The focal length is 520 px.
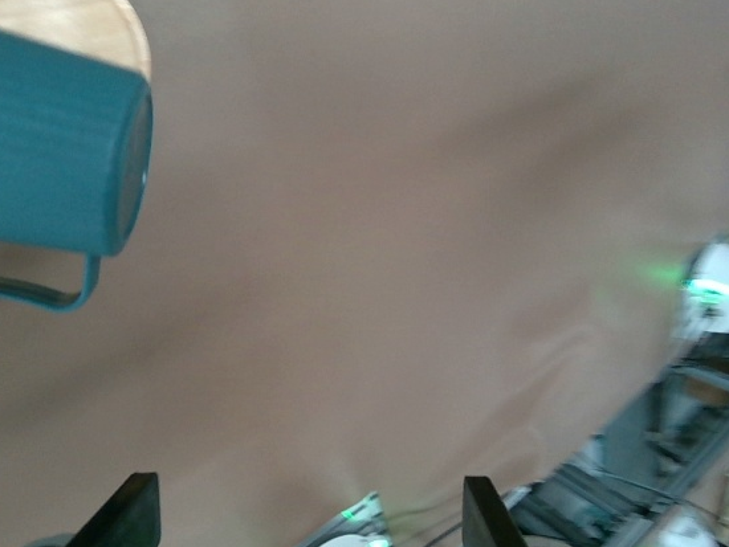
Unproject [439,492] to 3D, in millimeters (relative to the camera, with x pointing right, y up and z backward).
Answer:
(120, -352, -818)

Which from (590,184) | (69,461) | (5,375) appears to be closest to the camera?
(5,375)

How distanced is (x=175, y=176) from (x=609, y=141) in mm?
701

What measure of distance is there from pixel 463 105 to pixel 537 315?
0.39 meters

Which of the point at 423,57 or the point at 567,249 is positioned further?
the point at 567,249

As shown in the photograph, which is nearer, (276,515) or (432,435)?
(276,515)

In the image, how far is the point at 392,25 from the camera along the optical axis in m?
0.55

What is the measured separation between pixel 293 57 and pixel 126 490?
1.474 feet

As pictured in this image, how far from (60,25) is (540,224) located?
65.8cm

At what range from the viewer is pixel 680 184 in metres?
1.04

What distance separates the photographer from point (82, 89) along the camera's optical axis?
20.2 cm

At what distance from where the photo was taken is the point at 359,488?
2.308 ft

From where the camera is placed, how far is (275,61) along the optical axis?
486 millimetres

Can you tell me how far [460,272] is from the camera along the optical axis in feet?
2.35

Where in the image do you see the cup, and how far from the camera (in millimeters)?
(25, 164), 194 millimeters

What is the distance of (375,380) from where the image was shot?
2.200ft

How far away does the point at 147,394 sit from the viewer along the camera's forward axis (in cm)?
49.0

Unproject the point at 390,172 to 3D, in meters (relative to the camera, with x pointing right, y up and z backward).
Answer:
(0.029, 0.116, -0.599)
